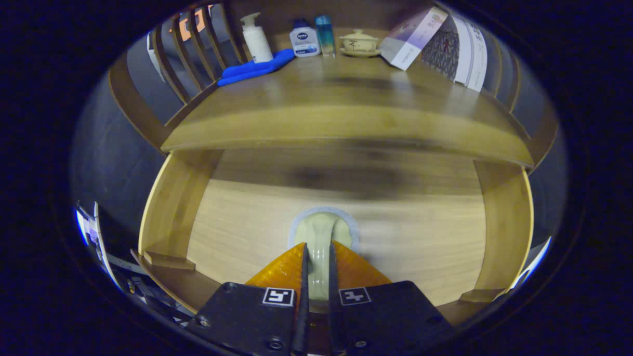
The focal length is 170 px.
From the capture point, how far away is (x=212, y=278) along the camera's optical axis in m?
0.17

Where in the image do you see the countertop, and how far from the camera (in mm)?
(347, 123), 127 mm

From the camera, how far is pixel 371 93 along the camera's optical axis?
148 millimetres

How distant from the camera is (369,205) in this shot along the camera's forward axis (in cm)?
20.0

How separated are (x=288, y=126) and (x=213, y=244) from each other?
22.4cm

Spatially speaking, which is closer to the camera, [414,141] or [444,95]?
[414,141]

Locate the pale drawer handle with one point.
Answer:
(320, 232)

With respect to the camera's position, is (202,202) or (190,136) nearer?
(190,136)

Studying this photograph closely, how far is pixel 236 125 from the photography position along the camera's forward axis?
155mm

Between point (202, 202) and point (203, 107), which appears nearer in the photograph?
point (203, 107)

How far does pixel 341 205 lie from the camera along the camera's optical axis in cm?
20.6

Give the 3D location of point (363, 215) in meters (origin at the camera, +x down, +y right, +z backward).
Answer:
(0.053, 0.057, -0.195)

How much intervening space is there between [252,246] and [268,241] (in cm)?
2.6

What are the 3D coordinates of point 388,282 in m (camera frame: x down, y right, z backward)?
(0.069, 0.041, -0.070)

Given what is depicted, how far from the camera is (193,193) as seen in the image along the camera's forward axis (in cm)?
23.3

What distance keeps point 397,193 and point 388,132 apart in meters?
0.12

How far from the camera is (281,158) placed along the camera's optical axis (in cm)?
26.0

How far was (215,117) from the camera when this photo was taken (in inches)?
7.03

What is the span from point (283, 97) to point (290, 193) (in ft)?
0.47
